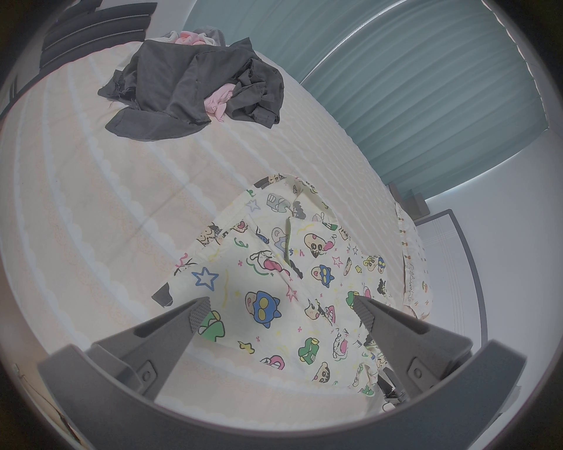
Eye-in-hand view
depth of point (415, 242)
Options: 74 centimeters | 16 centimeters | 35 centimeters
74 centimeters
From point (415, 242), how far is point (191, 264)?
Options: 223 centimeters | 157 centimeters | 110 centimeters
110 centimeters
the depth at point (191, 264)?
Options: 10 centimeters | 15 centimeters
15 centimeters
